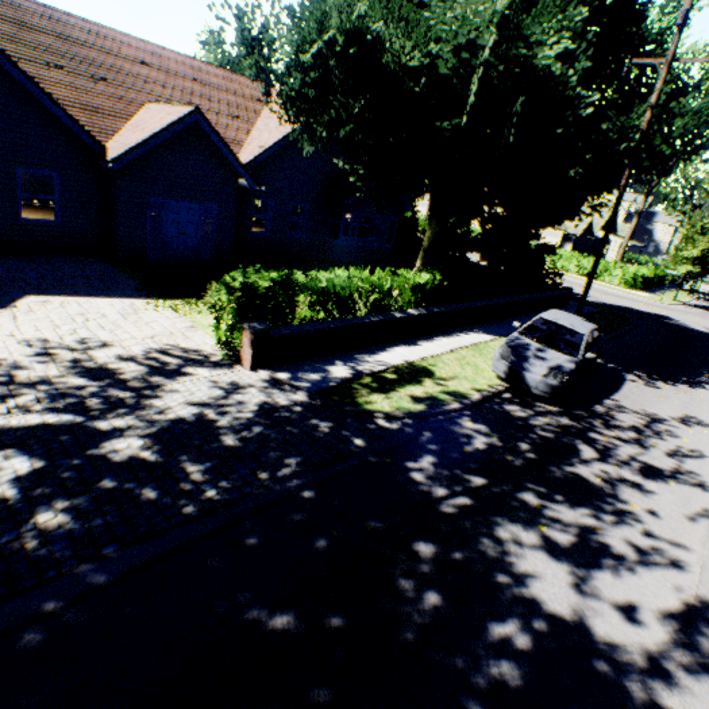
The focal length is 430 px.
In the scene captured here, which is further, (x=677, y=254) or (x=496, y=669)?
(x=677, y=254)

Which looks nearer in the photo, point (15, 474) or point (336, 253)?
point (15, 474)

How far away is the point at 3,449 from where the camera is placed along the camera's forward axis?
19.4 ft

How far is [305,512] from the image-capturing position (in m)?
5.71

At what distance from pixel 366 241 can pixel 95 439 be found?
21987 mm

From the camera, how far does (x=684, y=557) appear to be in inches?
239

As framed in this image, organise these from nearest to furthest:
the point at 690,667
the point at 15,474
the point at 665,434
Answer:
the point at 690,667 < the point at 15,474 < the point at 665,434

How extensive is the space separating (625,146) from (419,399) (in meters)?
12.0

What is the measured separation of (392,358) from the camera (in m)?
11.0

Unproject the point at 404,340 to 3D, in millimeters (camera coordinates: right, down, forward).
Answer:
(1467, -403, 12359)

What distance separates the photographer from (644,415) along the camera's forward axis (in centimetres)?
1059

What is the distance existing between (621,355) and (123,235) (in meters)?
18.0

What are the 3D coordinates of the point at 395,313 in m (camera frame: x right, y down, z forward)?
(1.17, -1.16, 12.12)

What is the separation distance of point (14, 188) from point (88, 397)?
10088 mm

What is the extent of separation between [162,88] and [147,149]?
5591mm

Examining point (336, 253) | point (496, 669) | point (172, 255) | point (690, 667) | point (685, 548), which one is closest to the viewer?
point (496, 669)

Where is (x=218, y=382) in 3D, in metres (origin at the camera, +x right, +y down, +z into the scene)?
(-2.59, 0.53, 8.49)

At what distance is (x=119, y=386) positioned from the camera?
782cm

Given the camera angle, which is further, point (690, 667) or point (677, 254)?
point (677, 254)

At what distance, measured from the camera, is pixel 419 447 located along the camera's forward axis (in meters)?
7.55

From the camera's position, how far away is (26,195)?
44.4ft

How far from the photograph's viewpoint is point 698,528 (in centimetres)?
673

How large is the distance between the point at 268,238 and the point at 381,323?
10.5 meters
